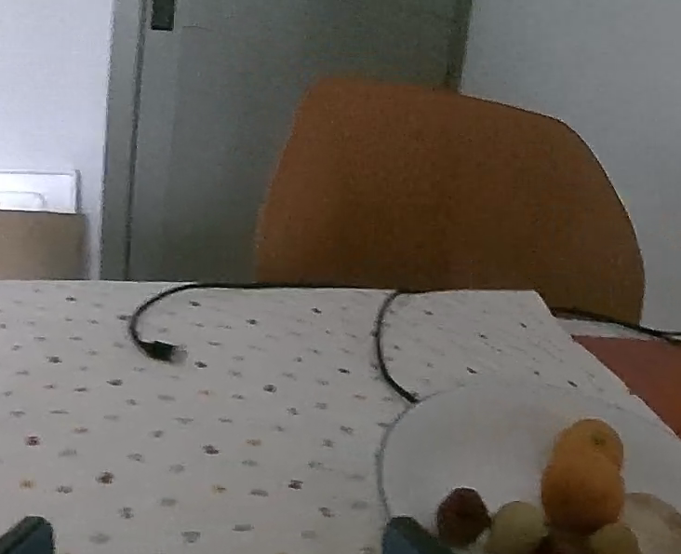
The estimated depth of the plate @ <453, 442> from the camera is 0.328m.
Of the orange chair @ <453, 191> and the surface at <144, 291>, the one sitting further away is the orange chair @ <453, 191>.
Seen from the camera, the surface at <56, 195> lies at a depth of 1.545m.
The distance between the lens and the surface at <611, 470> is 0.300m.
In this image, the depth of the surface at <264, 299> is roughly 0.507m.
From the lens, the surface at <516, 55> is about 1.521m away.
